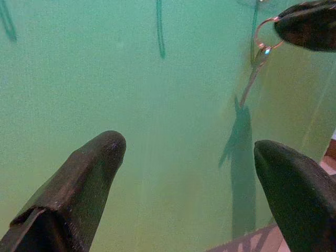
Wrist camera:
<question>How far apart are the spot at <279, 187> and the spot at <82, 62> in real space, point to point? Tell me briefly.</question>
<answer>Just about 15.3 centimeters.</answer>
<question>How far back from the spot at <112, 138> is the spot at <27, 135> along the optical axis? Tell me briefly.</question>
<answer>Roughly 7.1 centimeters farther from the camera.</answer>
<question>Guess how far the spot at <317, 33> is from the lens. Tell me briefly.</question>
<answer>About 13.9 centimeters from the camera.</answer>
<question>the depth at the spot at <279, 187>? Tell me briefly.</question>
<answer>8.1 centimeters from the camera.</answer>
<question>distance the spot at <112, 138> and the spot at <220, 181>
Tell me briefly.</question>
<answer>Somewhere around 22.5 centimeters.</answer>
<question>Say the depth of the spot at <82, 62>. Answer in a sentence.</question>
<answer>That's 16.2 centimeters.</answer>
